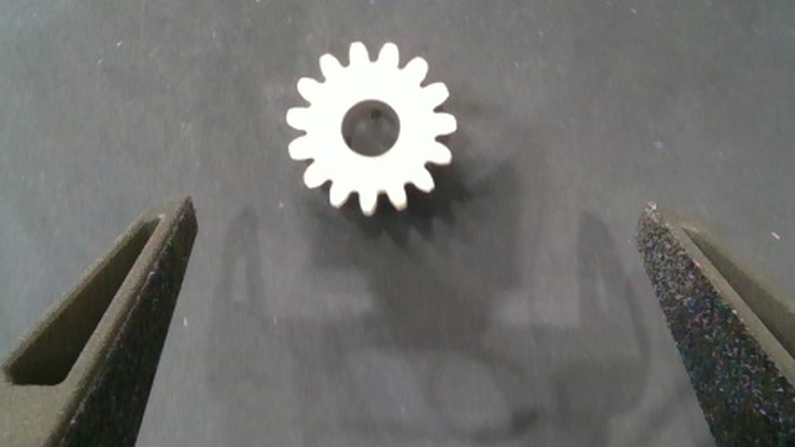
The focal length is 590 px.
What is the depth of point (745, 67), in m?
0.170
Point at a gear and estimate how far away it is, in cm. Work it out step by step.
Pixel: (374, 82)
Endpoints: (290, 125), (450, 133)
Size in the image = √((450 − 290)² + (133 − 125)²) = 160 px
True size ≈ 4.0 cm
Depth = focal length × true size / size in the image = 590 × 4.0 / 160 = 14.8 cm
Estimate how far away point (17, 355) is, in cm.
8.1
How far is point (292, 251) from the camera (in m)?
0.175
